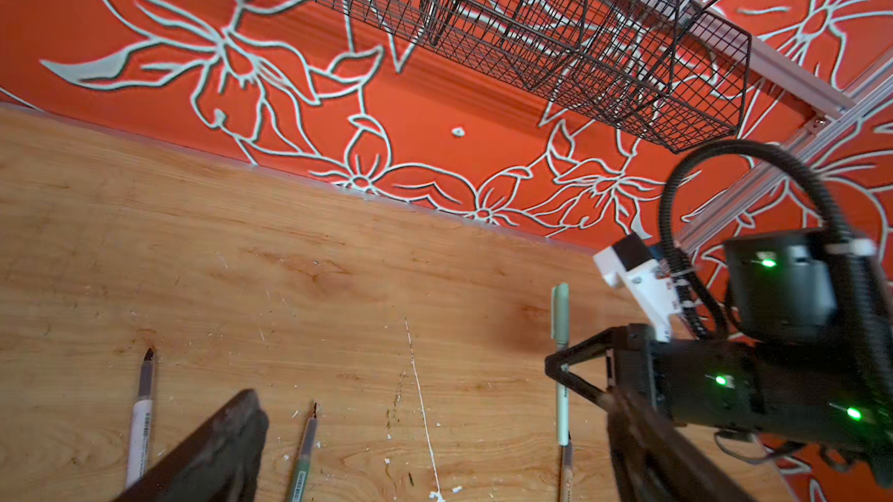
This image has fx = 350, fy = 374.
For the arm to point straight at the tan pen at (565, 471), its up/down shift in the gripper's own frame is 317 mm down.
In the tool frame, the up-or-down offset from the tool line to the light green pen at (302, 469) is 220 mm down.
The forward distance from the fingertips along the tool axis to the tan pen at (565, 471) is 153 mm.
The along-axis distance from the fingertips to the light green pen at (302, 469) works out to 106 mm.
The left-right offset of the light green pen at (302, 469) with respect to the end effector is 103 mm left.
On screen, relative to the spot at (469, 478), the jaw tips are higher.
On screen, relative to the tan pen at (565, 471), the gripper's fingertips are higher.
